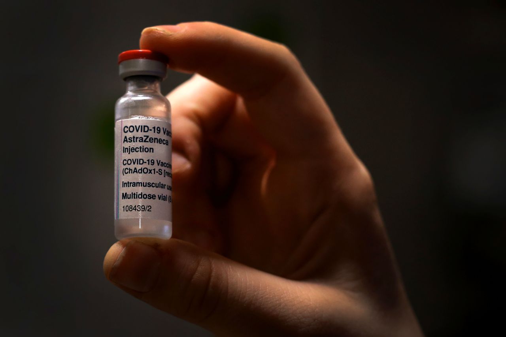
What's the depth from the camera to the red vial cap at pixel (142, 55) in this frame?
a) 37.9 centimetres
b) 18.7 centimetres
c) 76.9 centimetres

b

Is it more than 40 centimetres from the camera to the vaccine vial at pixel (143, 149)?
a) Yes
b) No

b

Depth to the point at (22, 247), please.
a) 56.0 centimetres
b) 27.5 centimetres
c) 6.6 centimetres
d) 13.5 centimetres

b

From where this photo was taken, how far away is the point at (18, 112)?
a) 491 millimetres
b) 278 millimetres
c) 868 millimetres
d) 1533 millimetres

b

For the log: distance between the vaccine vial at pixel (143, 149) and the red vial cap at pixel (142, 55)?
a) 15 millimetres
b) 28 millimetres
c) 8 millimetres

b

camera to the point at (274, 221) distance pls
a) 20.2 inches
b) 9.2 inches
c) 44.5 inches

b

